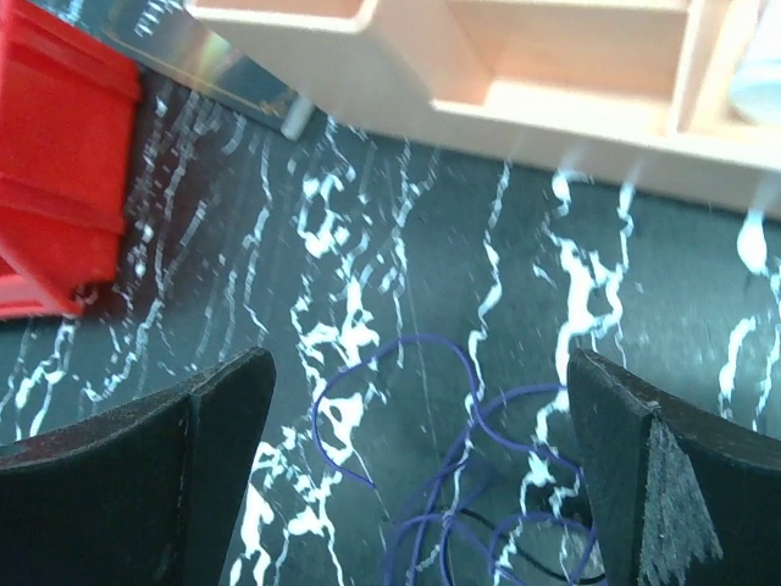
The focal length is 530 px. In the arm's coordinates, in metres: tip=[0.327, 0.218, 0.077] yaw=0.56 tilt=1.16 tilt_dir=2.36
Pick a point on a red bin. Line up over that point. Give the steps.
Red bin: at (31, 88)
Where the gripper would land: (498, 376)
Error right in the picture ≈ -0.231 m
Error up in the picture ≈ 0.157 m
Picture right, in the arm's axes = (cos(yaw), sin(yaw)) = (cos(0.56), sin(0.56)) = (0.847, 0.531)
Picture up, in the arm's axes = (-sin(yaw), cos(yaw)) = (-0.531, 0.847)
Move = error right * picture right + error up * picture up = -0.231 * (0.847, 0.531) + 0.157 * (-0.531, 0.847) = (-0.279, 0.010) m
Target = tip + move = (0.327, 0.218) + (-0.279, 0.010) = (0.048, 0.228) m
Length of the move = sqrt((-0.279)^2 + 0.010^2) = 0.279 m
Already lined up (within 0.02 m)? 0.279 >= 0.02, so no
